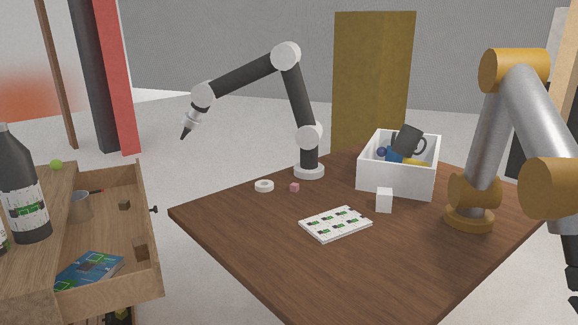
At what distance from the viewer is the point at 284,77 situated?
1350mm

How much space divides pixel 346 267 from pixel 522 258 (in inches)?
59.20

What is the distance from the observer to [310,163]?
4.743 feet

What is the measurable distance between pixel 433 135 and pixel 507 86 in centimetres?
73.2

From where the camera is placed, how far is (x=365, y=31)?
2.587 meters

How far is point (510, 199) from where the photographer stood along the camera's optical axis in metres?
1.288

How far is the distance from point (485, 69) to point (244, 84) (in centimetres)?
80.8

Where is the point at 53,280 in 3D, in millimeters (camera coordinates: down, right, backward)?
(271, -538, -867)

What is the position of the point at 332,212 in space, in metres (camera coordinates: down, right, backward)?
(0.159, 0.138, -1.201)

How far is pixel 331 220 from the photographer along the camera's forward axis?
1.158 meters

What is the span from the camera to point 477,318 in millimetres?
1612

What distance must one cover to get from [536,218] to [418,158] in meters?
0.998

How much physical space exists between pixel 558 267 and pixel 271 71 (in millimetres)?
1754

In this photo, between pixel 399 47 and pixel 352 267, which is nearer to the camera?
pixel 352 267

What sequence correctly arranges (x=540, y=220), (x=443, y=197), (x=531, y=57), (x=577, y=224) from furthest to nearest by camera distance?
(x=443, y=197)
(x=540, y=220)
(x=531, y=57)
(x=577, y=224)

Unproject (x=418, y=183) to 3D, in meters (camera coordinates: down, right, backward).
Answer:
(0.070, 0.436, -1.271)

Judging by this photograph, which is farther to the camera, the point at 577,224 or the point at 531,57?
the point at 531,57

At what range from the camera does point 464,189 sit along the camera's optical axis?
1.070 meters

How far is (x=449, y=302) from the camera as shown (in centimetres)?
84.7

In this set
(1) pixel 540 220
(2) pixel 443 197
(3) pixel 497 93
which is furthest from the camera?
(2) pixel 443 197

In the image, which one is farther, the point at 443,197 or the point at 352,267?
the point at 443,197

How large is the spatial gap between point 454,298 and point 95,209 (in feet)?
4.040

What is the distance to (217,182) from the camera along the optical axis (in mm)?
2890
